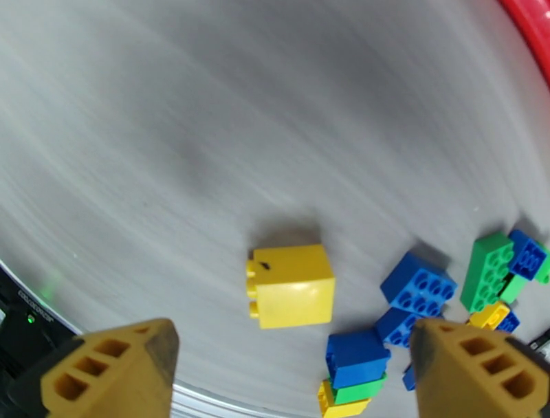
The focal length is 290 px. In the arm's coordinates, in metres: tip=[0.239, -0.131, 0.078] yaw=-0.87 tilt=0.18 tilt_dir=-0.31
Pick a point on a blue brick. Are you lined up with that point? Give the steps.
Blue brick: at (357, 356)
Going straight down, the gripper lands at: (272, 246)
Error right in the picture ≈ 0.056 m
Error up in the picture ≈ -0.089 m
Picture right, in the arm's axes = (cos(yaw), sin(yaw)) = (cos(-0.87), sin(-0.87)) = (0.645, -0.764)
Picture up, in the arm's axes = (-sin(yaw), cos(yaw)) = (0.764, 0.645)
Move = error right × picture right + error up × picture up = 0.056 × (0.645, -0.764) + (-0.089) × (0.764, 0.645) = (-0.032, -0.100) m
Target = tip + move = (0.239, -0.131) + (-0.032, -0.100) = (0.207, -0.231) m
Distance to move = √((-0.032)² + (-0.100)²) = 0.105 m
Lined up (within 0.02 m)? 0.105 ≥ 0.02, so no
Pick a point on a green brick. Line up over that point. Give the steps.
Green brick: at (491, 250)
Going straight down, the gripper lands at: (272, 246)
Error right in the picture ≈ 0.158 m
Error up in the picture ≈ -0.016 m
Picture right, in the arm's axes = (cos(yaw), sin(yaw)) = (cos(-0.87), sin(-0.87)) = (0.645, -0.764)
Picture up, in the arm's axes = (-sin(yaw), cos(yaw)) = (0.764, 0.645)
Move = error right × picture right + error up × picture up = 0.158 × (0.645, -0.764) + (-0.016) × (0.764, 0.645) = (0.090, -0.131) m
Target = tip + move = (0.239, -0.131) + (0.090, -0.131) = (0.329, -0.262) m
Distance to move = √(0.090² + (-0.131)²) = 0.159 m
Lined up before the move (within 0.02 m)? 0.159 ≥ 0.02, so no
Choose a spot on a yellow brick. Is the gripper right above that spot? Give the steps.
Yellow brick: at (493, 314)
Going straight down, the gripper lands at: (272, 246)
Error right in the picture ≈ 0.199 m
Error up in the picture ≈ -0.090 m
Picture right, in the arm's axes = (cos(yaw), sin(yaw)) = (cos(-0.87), sin(-0.87)) = (0.645, -0.764)
Picture up, in the arm's axes = (-sin(yaw), cos(yaw)) = (0.764, 0.645)
Move = error right × picture right + error up × picture up = 0.199 × (0.645, -0.764) + (-0.090) × (0.764, 0.645) = (0.060, -0.210) m
Target = tip + move = (0.239, -0.131) + (0.060, -0.210) = (0.299, -0.341) m
Distance to move = √(0.060² + (-0.210)²) = 0.218 m
Lined up (within 0.02 m)? 0.218 ≥ 0.02, so no
